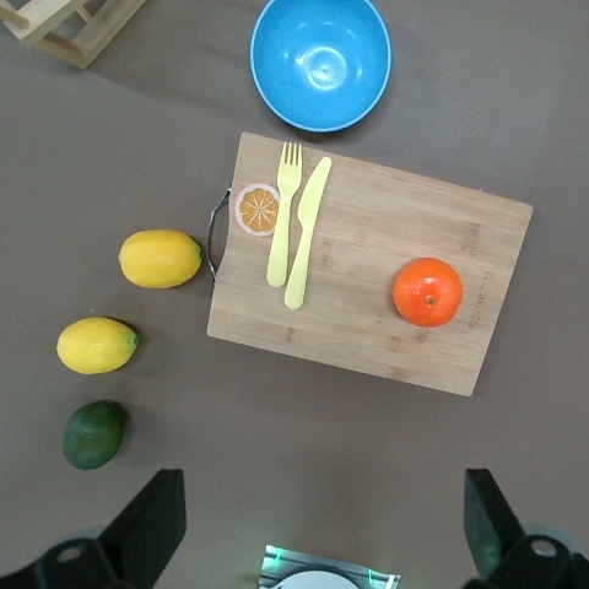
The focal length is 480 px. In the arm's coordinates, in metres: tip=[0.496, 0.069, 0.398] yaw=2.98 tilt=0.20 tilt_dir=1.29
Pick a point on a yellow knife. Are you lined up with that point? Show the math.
Yellow knife: at (307, 233)
Spot straight below the gripper: (354, 257)
Error right in the picture ≈ -0.052 m
Error up in the picture ≈ 0.028 m
Picture right, in the arm's axes = (cos(yaw), sin(yaw)) = (cos(2.98), sin(2.98)) = (-0.987, 0.161)
Picture up, in the arm's axes = (-sin(yaw), cos(yaw)) = (-0.161, -0.987)
Move = error right × picture right + error up × picture up = -0.052 × (-0.987, 0.161) + 0.028 × (-0.161, -0.987) = (0.047, -0.036) m
New position = tip + move = (0.496, 0.069) + (0.047, -0.036) = (0.543, 0.033) m
Distance to move = √(0.047² + (-0.036)²) = 0.059 m
Lined up (within 0.02 m)? 0.059 ≥ 0.02, so no
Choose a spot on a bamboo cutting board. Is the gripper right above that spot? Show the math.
Bamboo cutting board: at (365, 264)
Spot straight below the gripper: (354, 257)
Error right in the picture ≈ 0.012 m
Error up in the picture ≈ -0.009 m
Picture right, in the arm's axes = (cos(yaw), sin(yaw)) = (cos(2.98), sin(2.98)) = (-0.987, 0.161)
Picture up, in the arm's axes = (-sin(yaw), cos(yaw)) = (-0.161, -0.987)
Move = error right × picture right + error up × picture up = 0.012 × (-0.987, 0.161) + (-0.009) × (-0.161, -0.987) = (-0.010, 0.011) m
New position = tip + move = (0.496, 0.069) + (-0.010, 0.011) = (0.486, 0.080) m
Distance to move = √((-0.010)² + 0.011²) = 0.015 m
Lined up (within 0.02 m)? 0.015 < 0.02, so yes
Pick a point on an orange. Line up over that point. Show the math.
Orange: at (426, 292)
Spot straight below the gripper: (354, 257)
Error right in the picture ≈ 0.074 m
Error up in the picture ≈ -0.027 m
Picture right, in the arm's axes = (cos(yaw), sin(yaw)) = (cos(2.98), sin(2.98)) = (-0.987, 0.161)
Picture up, in the arm's axes = (-sin(yaw), cos(yaw)) = (-0.161, -0.987)
Move = error right × picture right + error up × picture up = 0.074 × (-0.987, 0.161) + (-0.027) × (-0.161, -0.987) = (-0.069, 0.039) m
New position = tip + move = (0.496, 0.069) + (-0.069, 0.039) = (0.427, 0.108) m
Distance to move = √((-0.069)² + 0.039²) = 0.079 m
Already lined up (within 0.02 m)? 0.079 ≥ 0.02, so no
